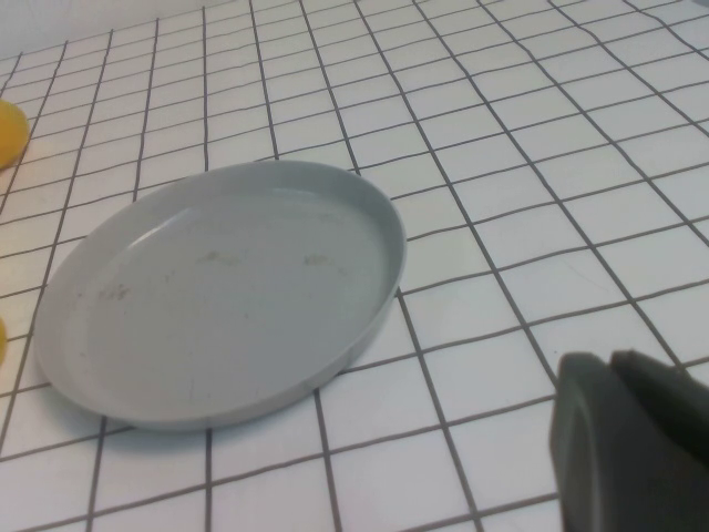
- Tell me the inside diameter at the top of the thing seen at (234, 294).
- 7.1in
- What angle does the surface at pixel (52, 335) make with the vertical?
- 39 degrees
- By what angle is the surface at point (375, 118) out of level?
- 0 degrees
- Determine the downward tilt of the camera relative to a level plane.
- 40 degrees
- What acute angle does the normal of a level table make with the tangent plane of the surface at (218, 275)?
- 89 degrees
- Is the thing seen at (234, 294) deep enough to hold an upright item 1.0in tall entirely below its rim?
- Nope
